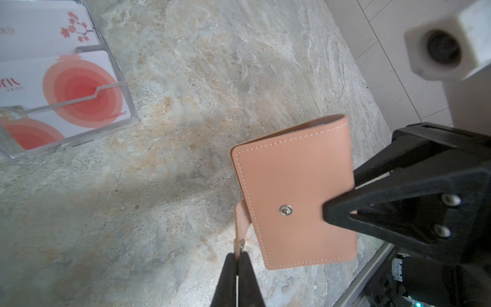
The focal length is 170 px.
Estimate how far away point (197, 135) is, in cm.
21.8
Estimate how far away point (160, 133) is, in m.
0.20
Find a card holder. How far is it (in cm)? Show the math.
Position in the image: (294, 166)
Edges: (245, 201), (354, 186)
Size in pixels = √((354 − 245)² + (201 − 186)²) = 110 px
Physical size ≈ 7.7 cm
Distance from the camera = focal length × physical size / size in pixels = 170 × 7.7 / 110 = 11.9 cm
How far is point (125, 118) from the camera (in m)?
0.18
